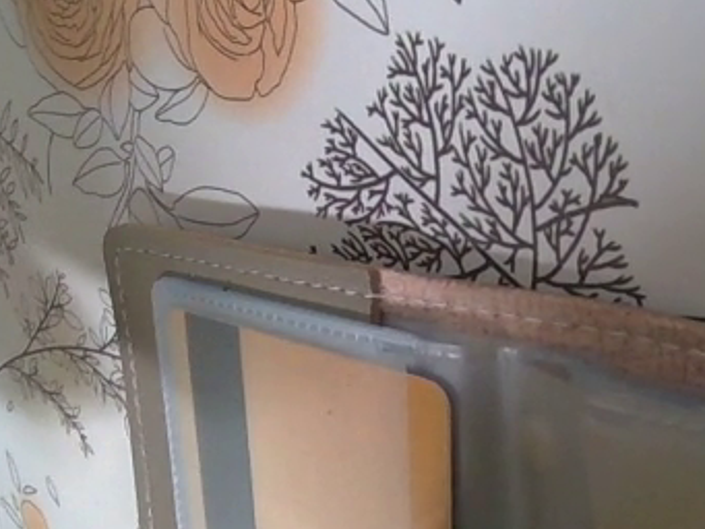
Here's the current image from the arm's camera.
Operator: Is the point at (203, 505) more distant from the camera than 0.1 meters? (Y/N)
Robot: Y
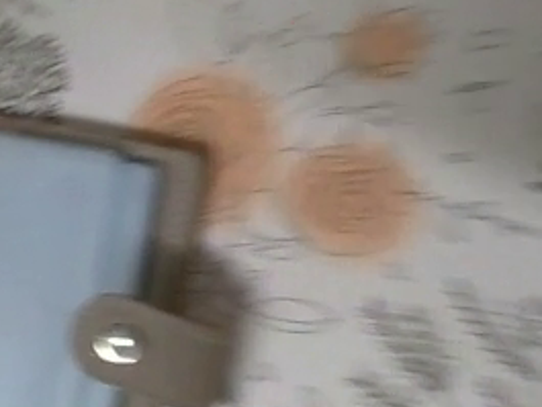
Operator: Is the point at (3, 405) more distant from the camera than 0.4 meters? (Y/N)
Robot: N
